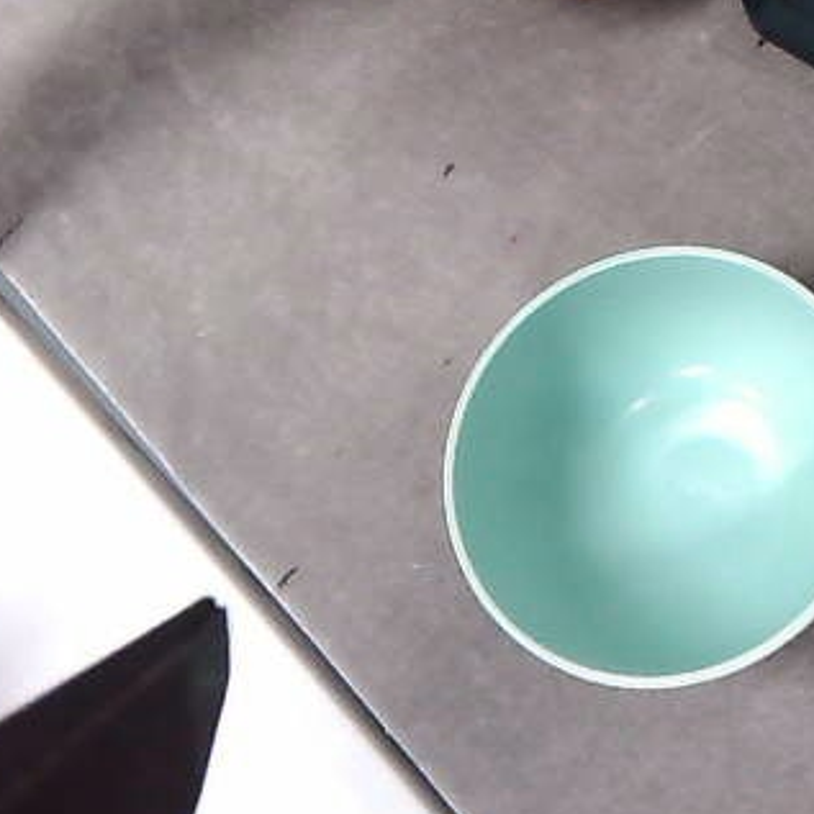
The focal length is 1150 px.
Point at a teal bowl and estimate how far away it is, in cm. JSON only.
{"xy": [666, 448], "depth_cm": 36.0}
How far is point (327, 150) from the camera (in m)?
0.457
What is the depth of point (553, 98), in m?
0.427
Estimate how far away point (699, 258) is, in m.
0.321
